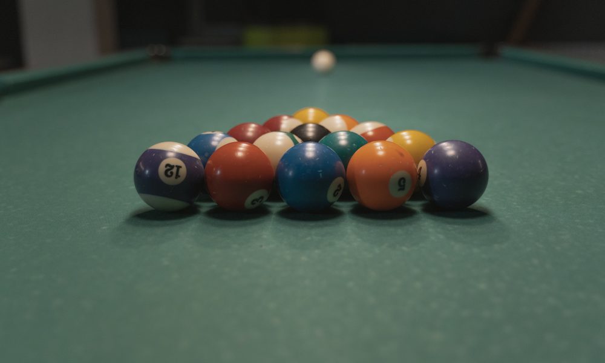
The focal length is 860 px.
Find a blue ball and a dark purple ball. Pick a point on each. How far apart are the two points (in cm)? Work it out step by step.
Blue ball: at (310, 176), depth ~ 69.9 cm
Dark purple ball: at (453, 175), depth ~ 70.9 cm
Gap across the image ~ 11.8 cm
Depth gap = 70.9 - 69.9 = 1.0 cm
Straight-line distance = sqrt(gap across the image**2 + depth gap**2) = sqrt(11.8**2 + 1.0**2) = 11.8 cm
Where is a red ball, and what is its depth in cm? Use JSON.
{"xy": [239, 176], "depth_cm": 70.4}
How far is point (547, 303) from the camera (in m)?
0.55
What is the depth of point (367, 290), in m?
0.56
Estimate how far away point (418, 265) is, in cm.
60.2
